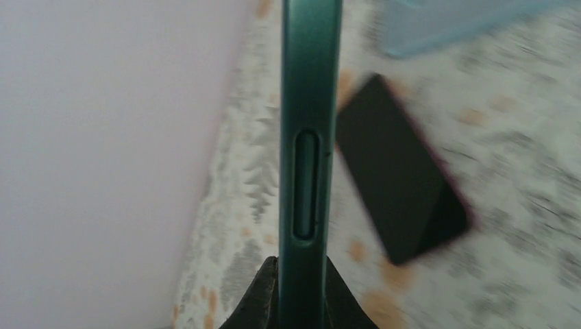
Input: The spot at (347, 106) or the spot at (275, 299), farther from camera?
Output: the spot at (347, 106)
Input: The spot at (299, 255) or the spot at (144, 258), farther from camera?
Output: the spot at (144, 258)
Input: The spot at (123, 144) or the spot at (397, 144), farther from camera?
Output: the spot at (123, 144)
Input: Estimate how far from the lens the spot at (365, 145) is. Roughly is fine.
Output: 247 millimeters
Input: Please give distance of the spot at (144, 258) from the spot at (299, 255). Roughly is fine.
Output: 565 millimeters
